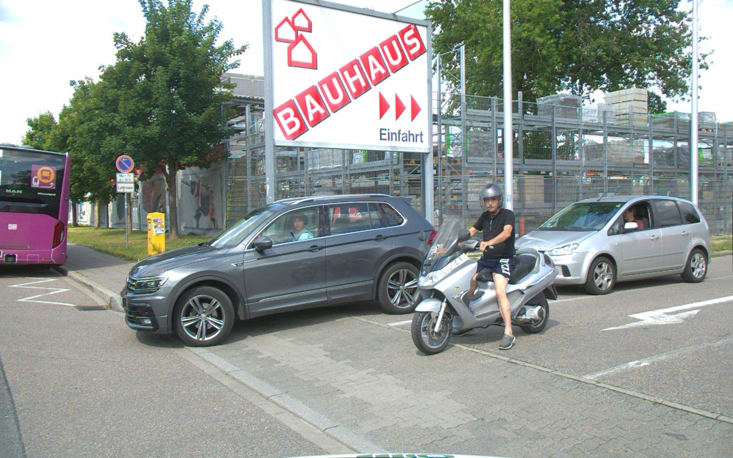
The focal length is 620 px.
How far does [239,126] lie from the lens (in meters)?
29.6

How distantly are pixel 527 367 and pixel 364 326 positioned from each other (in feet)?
8.13

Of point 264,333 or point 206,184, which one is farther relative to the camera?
point 206,184

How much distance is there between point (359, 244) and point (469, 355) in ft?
8.53

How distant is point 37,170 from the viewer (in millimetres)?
15400

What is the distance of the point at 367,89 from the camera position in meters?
13.5

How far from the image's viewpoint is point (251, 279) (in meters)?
7.60

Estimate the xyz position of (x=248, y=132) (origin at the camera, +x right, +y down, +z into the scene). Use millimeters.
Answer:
(-5319, -3782, 26372)

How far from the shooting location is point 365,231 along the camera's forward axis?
27.2 ft

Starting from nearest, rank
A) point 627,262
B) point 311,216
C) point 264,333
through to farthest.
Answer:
point 264,333 < point 311,216 < point 627,262

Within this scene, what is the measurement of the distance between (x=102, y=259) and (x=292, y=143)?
400 inches

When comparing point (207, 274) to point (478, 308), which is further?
point (207, 274)

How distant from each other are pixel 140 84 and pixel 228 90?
3.56 metres

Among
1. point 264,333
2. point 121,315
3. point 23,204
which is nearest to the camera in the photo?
point 264,333

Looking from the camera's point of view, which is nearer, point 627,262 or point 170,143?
point 627,262

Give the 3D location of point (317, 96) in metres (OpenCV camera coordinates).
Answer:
(-1.15, -2.56, 12.89)

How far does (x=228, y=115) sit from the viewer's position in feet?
84.6

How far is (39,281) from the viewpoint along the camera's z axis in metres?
14.5

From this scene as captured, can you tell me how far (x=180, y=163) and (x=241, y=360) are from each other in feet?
70.8

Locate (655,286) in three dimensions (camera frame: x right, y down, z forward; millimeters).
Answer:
(4819, 988, 10511)

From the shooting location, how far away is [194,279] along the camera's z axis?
7.31 m

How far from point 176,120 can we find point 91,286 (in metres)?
12.9

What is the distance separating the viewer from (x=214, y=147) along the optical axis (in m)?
26.3
